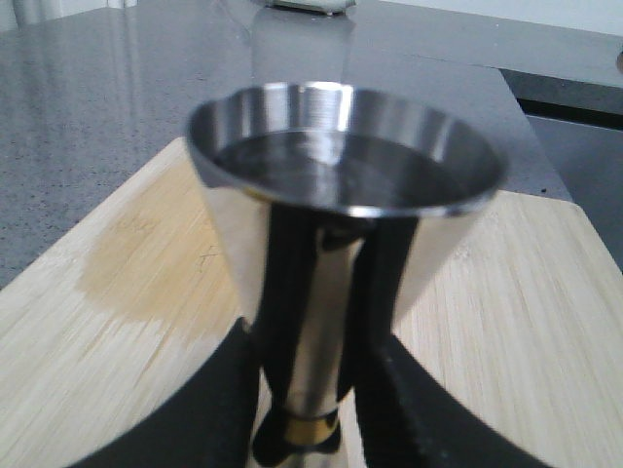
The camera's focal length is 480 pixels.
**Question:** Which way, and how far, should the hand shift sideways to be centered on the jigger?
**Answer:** Right by 0.7 cm.

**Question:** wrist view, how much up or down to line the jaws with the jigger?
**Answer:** Up by 4.2 cm.

